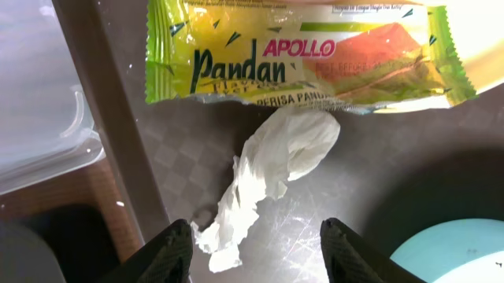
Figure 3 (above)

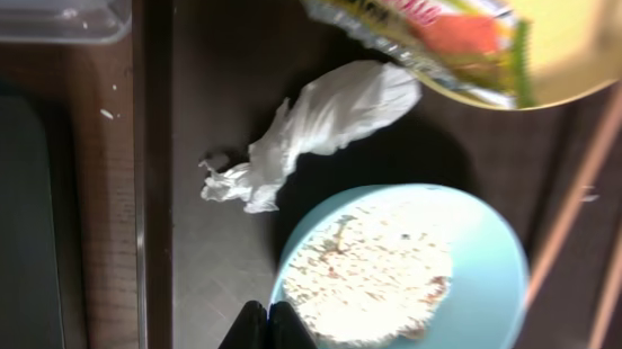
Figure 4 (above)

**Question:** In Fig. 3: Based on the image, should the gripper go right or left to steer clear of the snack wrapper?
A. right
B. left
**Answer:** B

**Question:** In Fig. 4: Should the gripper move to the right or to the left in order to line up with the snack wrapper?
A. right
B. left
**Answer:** A

